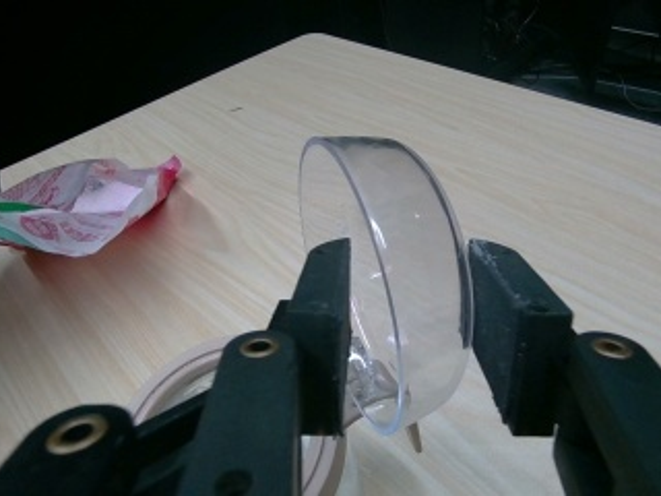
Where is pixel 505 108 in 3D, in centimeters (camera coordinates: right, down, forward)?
(18.2, -14.5, 45.2)

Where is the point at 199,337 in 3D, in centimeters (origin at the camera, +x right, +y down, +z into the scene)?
(-8.5, 5.9, 30.2)

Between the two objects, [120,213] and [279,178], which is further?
[279,178]

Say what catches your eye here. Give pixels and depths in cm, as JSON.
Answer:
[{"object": "bag", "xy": [79, 203], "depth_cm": 36.6}]

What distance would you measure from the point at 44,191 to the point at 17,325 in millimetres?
103

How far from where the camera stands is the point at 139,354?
0.983ft

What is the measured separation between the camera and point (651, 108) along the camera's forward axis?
4.879 ft

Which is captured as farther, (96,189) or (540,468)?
(96,189)

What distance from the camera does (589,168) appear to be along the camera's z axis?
1.198 feet

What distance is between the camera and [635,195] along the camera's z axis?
1.097ft

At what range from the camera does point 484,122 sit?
1.437ft

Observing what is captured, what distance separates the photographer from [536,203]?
343 millimetres

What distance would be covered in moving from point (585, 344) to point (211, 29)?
1.33 m

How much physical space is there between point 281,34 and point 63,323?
1.26 meters

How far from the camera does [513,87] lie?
481mm

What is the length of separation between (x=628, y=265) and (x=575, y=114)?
0.672ft

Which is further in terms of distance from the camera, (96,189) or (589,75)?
(589,75)

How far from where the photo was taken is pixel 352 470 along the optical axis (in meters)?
0.23
